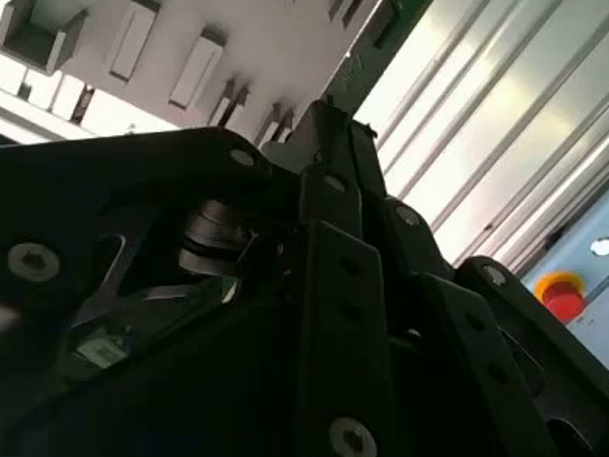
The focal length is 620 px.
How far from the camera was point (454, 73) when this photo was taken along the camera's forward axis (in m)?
0.416

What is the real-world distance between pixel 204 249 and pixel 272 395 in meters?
0.042

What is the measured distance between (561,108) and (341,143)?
33.6 centimetres

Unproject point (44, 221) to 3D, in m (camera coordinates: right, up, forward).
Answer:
(-0.034, 0.001, 0.080)

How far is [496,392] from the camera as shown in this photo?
0.084m

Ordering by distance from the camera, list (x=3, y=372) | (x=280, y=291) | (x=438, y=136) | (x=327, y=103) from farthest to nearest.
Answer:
1. (x=438, y=136)
2. (x=327, y=103)
3. (x=280, y=291)
4. (x=3, y=372)

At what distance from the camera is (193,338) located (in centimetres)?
7.9

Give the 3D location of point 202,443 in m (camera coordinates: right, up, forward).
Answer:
(-0.011, -0.023, 0.068)

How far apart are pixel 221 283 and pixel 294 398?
4.7cm

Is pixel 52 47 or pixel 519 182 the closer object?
pixel 52 47

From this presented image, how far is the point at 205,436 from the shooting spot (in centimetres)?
6.8

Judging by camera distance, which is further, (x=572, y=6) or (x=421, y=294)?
(x=572, y=6)

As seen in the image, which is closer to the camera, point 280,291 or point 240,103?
point 280,291

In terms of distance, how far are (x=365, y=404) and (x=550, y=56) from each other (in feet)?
1.292

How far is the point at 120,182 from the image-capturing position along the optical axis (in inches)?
3.68

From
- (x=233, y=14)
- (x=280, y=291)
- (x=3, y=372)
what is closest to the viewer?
(x=3, y=372)

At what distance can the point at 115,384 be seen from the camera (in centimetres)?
6.8

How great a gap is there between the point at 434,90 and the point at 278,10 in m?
0.122

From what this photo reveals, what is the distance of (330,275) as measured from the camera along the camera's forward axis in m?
0.092

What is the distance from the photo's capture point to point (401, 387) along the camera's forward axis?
0.092 metres

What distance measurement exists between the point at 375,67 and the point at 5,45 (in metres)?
0.292

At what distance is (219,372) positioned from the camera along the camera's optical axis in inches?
3.01

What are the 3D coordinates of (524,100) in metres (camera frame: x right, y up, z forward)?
(0.154, 0.090, 0.427)
